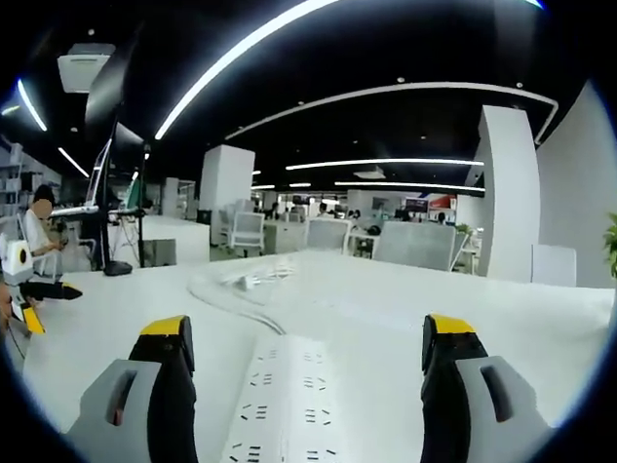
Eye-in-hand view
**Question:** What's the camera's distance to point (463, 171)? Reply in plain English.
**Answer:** Close to 11.5ft.

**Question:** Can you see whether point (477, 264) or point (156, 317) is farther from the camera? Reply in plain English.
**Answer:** The more distant is point (477, 264).

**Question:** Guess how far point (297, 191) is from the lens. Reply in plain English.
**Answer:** I'd estimate 16.5ft.

